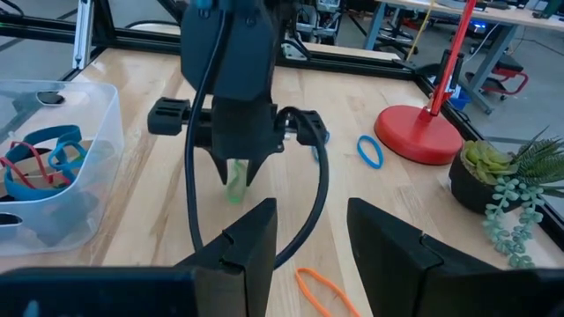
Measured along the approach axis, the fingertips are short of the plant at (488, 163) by 0.23 m.
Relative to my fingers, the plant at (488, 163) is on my right.
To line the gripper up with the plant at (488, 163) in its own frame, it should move 0.25 m to the right and 0.07 m down.
